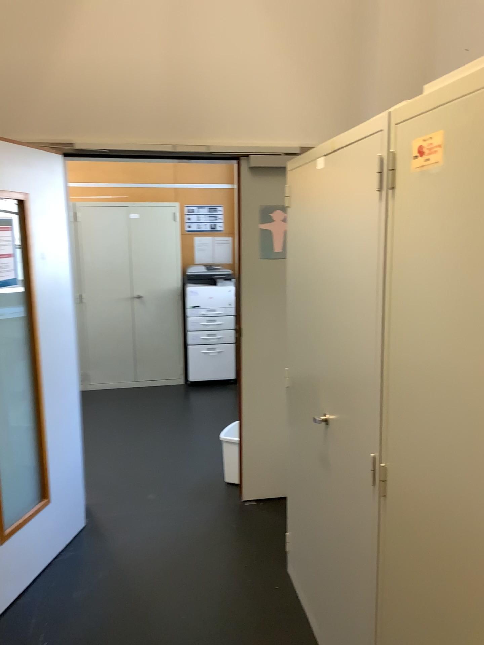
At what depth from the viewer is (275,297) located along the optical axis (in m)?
3.06

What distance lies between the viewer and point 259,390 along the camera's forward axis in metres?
3.14

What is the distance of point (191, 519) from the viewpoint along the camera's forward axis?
9.86ft

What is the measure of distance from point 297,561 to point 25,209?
194cm

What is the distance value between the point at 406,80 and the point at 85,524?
2.85 metres

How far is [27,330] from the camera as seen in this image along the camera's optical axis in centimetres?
244

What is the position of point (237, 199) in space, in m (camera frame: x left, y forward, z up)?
(0.02, 3.00, 0.65)

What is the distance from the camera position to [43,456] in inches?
102

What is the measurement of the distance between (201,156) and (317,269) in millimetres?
1265

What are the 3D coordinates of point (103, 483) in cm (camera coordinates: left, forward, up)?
(87, 340, -107)

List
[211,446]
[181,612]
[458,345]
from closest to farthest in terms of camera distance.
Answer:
[458,345], [181,612], [211,446]

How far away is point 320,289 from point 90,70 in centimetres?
175

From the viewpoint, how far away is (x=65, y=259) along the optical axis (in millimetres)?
2721

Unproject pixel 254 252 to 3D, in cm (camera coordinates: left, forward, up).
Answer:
(-8, 301, 36)

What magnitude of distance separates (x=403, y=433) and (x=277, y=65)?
7.47 ft

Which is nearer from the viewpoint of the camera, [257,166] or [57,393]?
[57,393]

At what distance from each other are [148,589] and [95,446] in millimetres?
1749

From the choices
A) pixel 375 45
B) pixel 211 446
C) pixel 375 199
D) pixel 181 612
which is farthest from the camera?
pixel 211 446

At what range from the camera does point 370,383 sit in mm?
1469

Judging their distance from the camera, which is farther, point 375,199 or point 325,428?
point 325,428

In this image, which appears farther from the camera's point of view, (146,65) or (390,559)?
(146,65)

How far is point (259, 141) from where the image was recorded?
292cm

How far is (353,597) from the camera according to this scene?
166 centimetres
